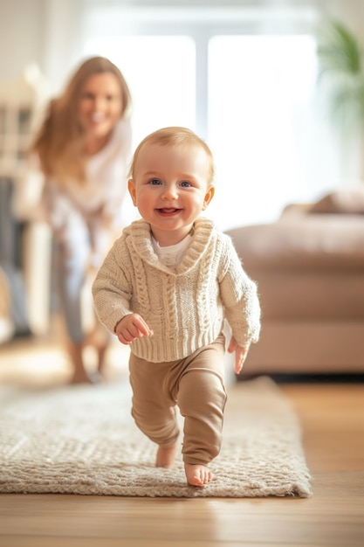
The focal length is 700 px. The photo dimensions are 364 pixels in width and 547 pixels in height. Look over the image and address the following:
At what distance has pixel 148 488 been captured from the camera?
1.06 meters

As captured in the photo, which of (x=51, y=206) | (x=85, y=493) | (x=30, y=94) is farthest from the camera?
(x=30, y=94)

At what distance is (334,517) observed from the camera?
3.08 ft

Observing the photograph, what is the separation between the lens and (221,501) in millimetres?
1016

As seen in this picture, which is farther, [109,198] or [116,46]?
[116,46]

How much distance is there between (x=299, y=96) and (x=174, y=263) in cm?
351

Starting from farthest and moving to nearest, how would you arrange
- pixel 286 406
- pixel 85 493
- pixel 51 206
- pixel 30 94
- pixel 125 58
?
pixel 125 58 > pixel 30 94 > pixel 51 206 > pixel 286 406 > pixel 85 493

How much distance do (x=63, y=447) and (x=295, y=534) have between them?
1.86ft

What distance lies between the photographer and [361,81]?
4.20 m

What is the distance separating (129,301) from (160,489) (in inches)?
11.6

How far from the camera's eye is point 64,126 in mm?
2207

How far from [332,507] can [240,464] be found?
0.73 feet

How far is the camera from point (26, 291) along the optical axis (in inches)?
137

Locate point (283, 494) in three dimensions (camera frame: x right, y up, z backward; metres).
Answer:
(0.15, -0.32, -1.04)

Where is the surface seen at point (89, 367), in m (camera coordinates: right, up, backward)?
(-0.34, -0.35, -2.61)

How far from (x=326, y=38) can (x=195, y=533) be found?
3901 mm

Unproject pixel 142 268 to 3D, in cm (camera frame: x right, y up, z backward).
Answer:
(-6, 1, -111)

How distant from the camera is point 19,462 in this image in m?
1.19

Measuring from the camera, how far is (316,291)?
204cm

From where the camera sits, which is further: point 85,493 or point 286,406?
point 286,406

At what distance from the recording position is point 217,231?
3.74ft

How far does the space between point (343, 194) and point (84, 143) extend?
0.84 metres

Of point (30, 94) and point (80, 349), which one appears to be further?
point (30, 94)
